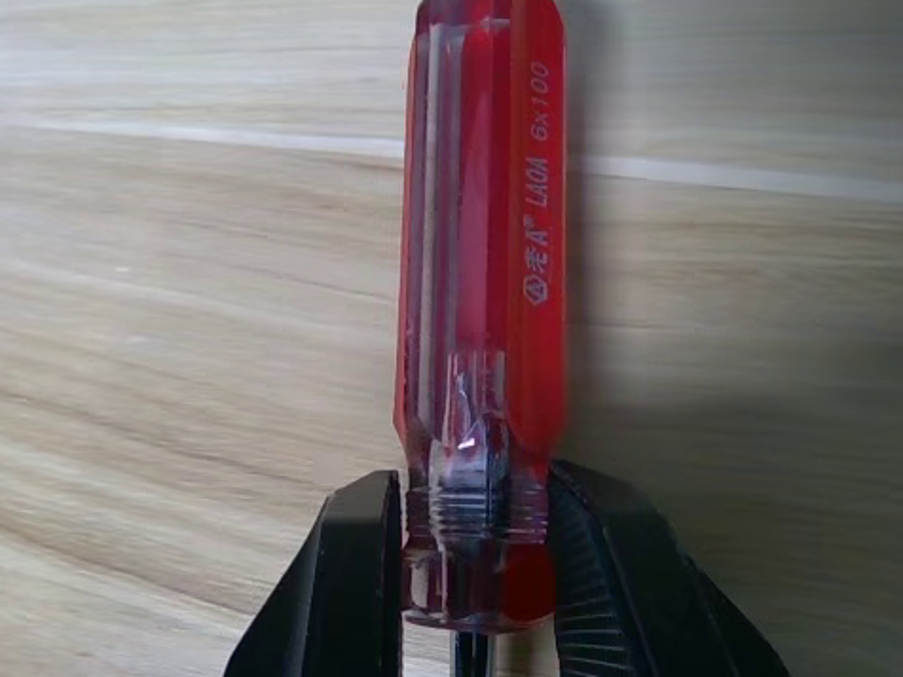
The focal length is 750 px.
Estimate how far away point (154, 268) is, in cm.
14.1
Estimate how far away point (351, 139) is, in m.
0.133
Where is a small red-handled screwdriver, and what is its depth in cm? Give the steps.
Location: (480, 310)
Edges: (395, 424), (562, 424)
Span in the image = 562 - 395 = 167 px
Actual span ≈ 2.3 cm
Distance from the camera = focal length * actual span / span in the image = 750 * 2.3 / 167 = 10.3 cm
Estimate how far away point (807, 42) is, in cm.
11.4
